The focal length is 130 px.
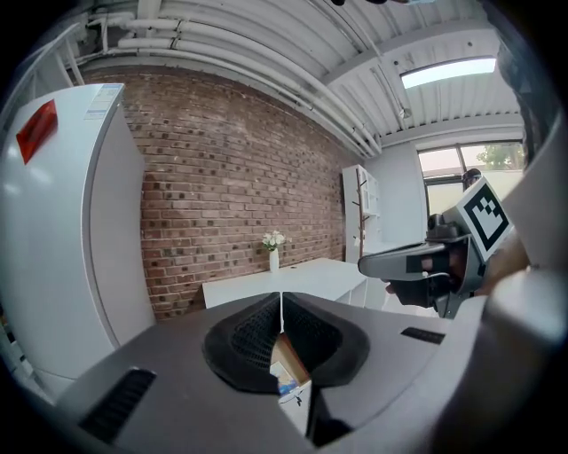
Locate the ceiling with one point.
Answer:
(265, 54)

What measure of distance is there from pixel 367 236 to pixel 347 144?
172.7cm

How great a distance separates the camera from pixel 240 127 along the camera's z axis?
949 millimetres

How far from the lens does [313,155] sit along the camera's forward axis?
1.506 meters

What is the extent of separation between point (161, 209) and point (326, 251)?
164.2cm

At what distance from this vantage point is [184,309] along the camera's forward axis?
69.4cm

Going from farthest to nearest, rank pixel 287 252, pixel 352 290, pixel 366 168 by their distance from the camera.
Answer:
pixel 366 168 > pixel 287 252 > pixel 352 290

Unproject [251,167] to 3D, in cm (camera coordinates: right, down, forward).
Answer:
(-24.6, -49.0, 102.1)

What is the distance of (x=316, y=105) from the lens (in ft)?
4.146

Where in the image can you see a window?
(459, 171)

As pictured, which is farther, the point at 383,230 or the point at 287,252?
the point at 383,230

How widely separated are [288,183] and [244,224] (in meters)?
0.595

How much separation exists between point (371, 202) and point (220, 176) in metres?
2.130

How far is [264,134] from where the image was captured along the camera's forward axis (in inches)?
43.23

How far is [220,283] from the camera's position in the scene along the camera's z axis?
81.6 cm

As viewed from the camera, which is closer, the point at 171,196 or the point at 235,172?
the point at 171,196

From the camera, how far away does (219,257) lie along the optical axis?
0.868 m

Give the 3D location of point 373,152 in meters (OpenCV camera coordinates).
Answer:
(1.892, -1.565, 2.250)

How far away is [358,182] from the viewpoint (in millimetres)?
1333
